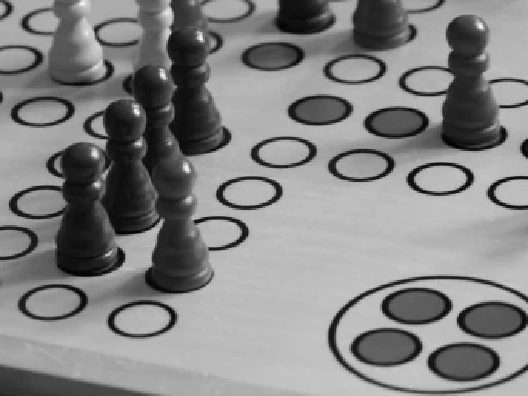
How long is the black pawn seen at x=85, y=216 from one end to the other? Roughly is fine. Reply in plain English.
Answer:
The length of the black pawn seen at x=85, y=216 is about 3 centimetres.
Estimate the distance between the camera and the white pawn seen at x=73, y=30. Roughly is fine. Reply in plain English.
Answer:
The estimated depth of the white pawn seen at x=73, y=30 from the camera is 80 centimetres.
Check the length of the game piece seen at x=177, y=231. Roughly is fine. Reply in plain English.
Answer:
In real life, the game piece seen at x=177, y=231 is about 3 centimetres long.
